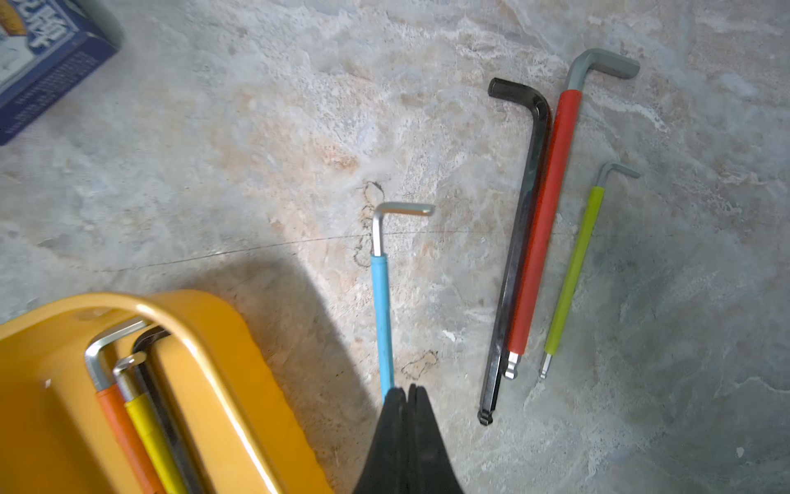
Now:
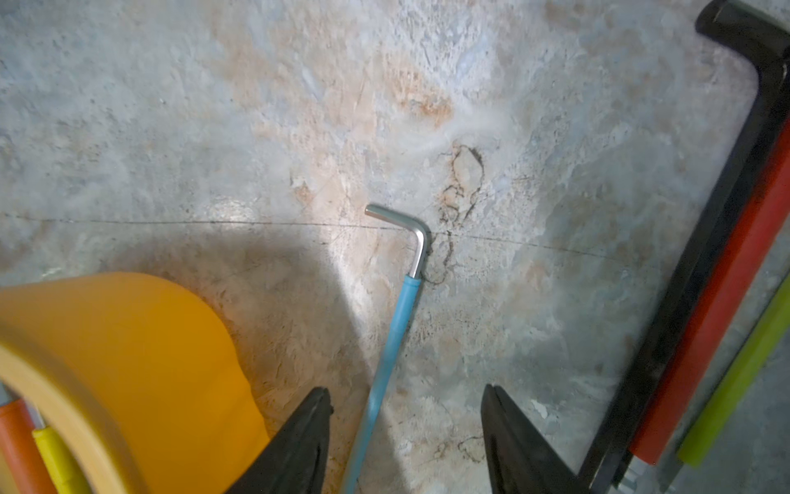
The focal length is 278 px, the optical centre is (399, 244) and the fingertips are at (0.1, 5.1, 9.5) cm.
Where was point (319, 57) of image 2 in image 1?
[276, 147]
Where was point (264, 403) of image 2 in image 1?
[270, 363]
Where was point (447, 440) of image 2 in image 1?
[393, 368]
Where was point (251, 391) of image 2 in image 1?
[262, 357]
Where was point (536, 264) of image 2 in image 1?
[427, 243]
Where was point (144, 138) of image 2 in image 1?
[177, 210]
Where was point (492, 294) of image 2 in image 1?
[403, 267]
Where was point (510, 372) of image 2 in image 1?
[425, 315]
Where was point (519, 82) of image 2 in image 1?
[394, 140]
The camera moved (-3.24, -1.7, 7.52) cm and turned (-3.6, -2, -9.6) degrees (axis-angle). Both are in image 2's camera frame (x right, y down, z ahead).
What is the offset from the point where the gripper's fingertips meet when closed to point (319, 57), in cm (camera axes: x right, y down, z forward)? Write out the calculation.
Match in image 1: (276, 147)
Lens distortion: small
Corrected for the turn = (276, 147) rotated by (3.6, 2, 9.6) degrees = (304, 110)
Parallax in y = 110 - 57 = 53 px
Pixels from centre = 110 - 244 = -134 px
Depth = (focal length * move down - pixels from centre * move ahead) / parallax = (278 * (-1.7) - (-134) * 7.52) / 53 = (-472.6 - (-1007.68)) / 53 = 535.08 / 53 = 10.1 cm
Right of the camera ~ -2.9 cm
Down from the camera ~ -6.4 cm
Offset = (right, down, depth) - fingertips = (-2.9, -6.4, 10.1) - (0.1, 5.1, 9.5) = (-3.0, -11.5, 0.6) cm
Between the fingers? no
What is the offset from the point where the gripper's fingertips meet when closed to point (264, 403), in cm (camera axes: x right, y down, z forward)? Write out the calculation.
Match in image 1: (270, 363)
Lens distortion: small
Corrected for the turn = (270, 363) rotated by (3.6, 2, 9.6) degrees = (268, 320)
Parallax in y = 320 - 403 = -83 px
Pixels from centre = 320 - 244 = 76 px
Depth = (focal length * move down - pixels from centre * move ahead) / parallax = (278 * (-1.7) - 76 * 7.52) / (-83) = (-472.6 - 571.52) / (-83) = -1044.12 / (-83) = 12.6 cm
Right of the camera ~ -6.1 cm
Down from the camera ~ 6.8 cm
Offset = (right, down, depth) - fingertips = (-6.1, 6.8, 12.6) - (0.1, 5.1, 9.5) = (-6.2, 1.7, 3.1) cm
Between the fingers? no
